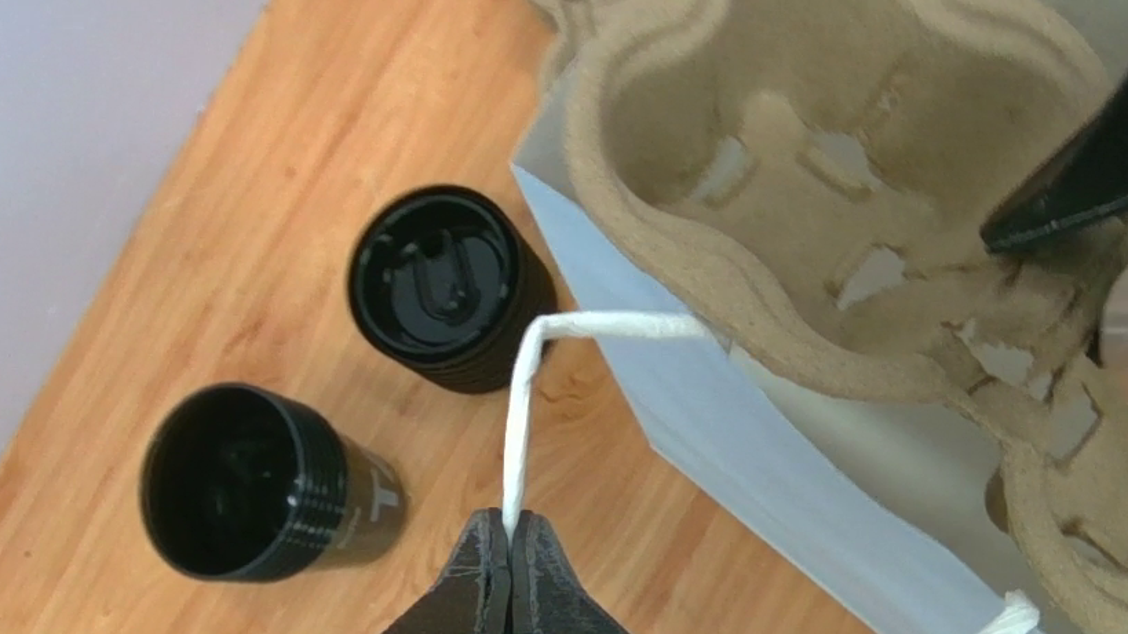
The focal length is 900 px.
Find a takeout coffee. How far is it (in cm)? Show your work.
Location: (243, 485)
Edges: (143, 523), (348, 441)
Span in the image = sqrt((348 - 143)^2 + (523 - 441)^2) = 221 px
Physical span ≈ 10.0 cm
Distance = focal length * physical span / span in the image = 900 * 10.0 / 221 = 40.7 cm
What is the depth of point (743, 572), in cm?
43.9
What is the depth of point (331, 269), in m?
0.559
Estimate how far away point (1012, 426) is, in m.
0.174
